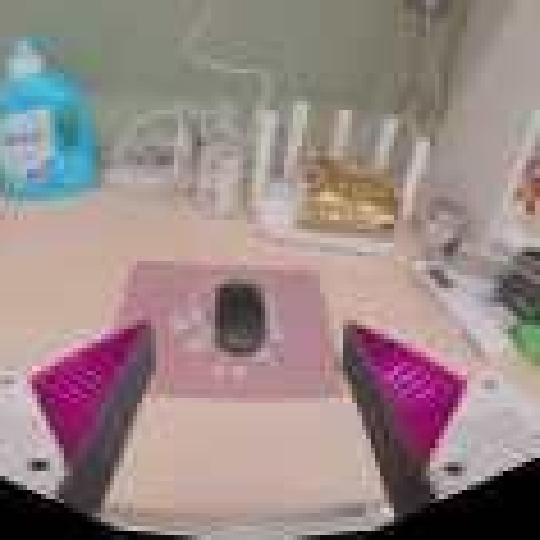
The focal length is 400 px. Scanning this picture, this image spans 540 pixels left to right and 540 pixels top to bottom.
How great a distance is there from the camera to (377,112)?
2.159 feet

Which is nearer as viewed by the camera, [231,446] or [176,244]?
[231,446]

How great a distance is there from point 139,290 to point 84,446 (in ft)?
1.438

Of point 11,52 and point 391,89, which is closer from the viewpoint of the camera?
point 11,52

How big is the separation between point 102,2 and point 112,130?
237mm

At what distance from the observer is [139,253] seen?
1.828 ft

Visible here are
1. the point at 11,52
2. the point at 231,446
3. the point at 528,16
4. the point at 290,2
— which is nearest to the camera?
the point at 231,446

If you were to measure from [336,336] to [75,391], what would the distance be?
1.353 ft

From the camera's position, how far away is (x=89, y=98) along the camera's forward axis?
2.015ft

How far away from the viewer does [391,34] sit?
59.1cm

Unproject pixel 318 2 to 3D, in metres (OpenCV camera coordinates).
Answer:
(0.086, -0.429, 0.545)

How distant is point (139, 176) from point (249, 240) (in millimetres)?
231

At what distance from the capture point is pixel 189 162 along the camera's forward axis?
2.101 feet

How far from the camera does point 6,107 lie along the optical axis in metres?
0.483

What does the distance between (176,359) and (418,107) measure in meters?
0.618

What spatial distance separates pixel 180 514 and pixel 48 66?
0.709 meters

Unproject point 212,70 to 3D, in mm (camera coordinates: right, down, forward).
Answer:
(-96, -332, 611)

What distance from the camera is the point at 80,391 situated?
11.0cm

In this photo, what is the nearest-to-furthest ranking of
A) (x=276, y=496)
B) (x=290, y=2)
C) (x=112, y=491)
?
(x=112, y=491) < (x=276, y=496) < (x=290, y=2)

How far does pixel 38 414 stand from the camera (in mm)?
87

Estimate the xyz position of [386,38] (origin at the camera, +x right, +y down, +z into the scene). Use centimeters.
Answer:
(21.4, -39.3, 59.7)

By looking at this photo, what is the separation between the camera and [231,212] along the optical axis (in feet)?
2.137
